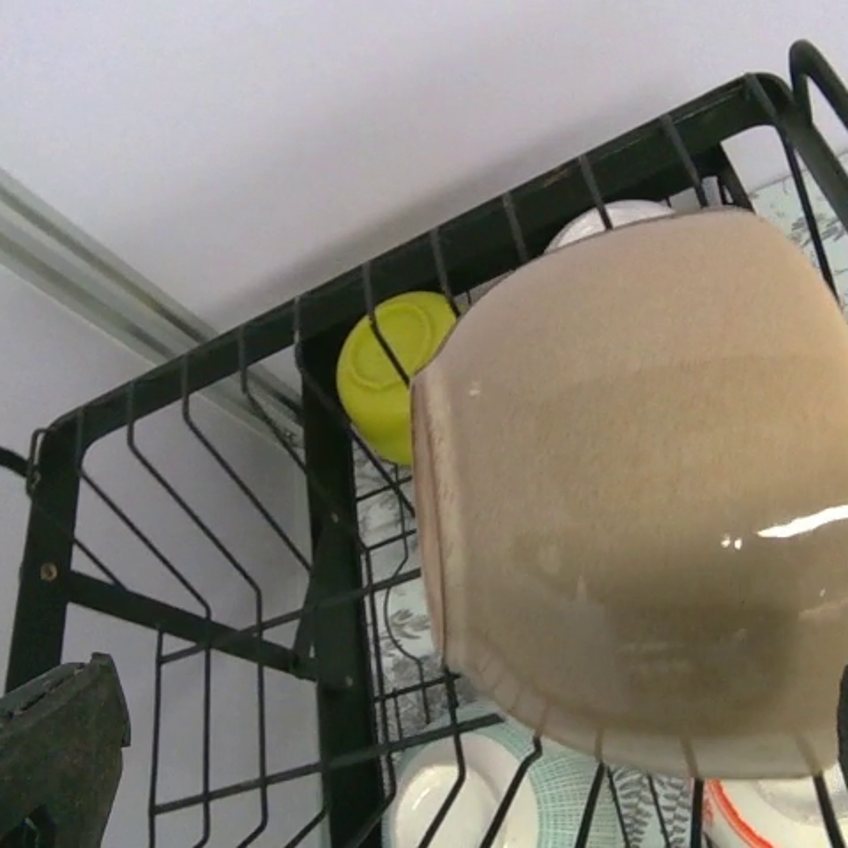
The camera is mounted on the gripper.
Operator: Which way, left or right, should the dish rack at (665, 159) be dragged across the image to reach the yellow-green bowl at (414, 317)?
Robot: left
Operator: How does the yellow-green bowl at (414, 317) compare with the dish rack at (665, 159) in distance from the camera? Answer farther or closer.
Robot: farther
